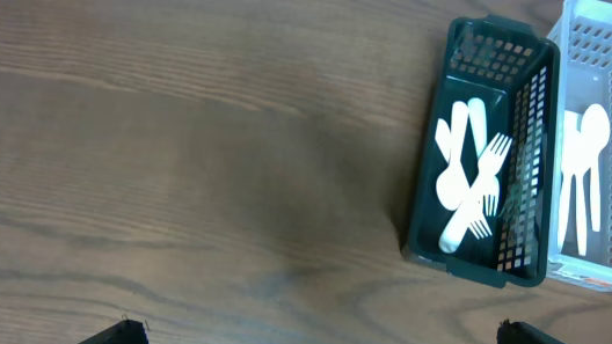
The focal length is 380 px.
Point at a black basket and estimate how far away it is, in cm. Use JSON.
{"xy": [500, 64], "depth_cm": 46.2}
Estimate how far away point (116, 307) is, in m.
0.39
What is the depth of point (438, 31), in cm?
52.7
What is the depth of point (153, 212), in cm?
42.4
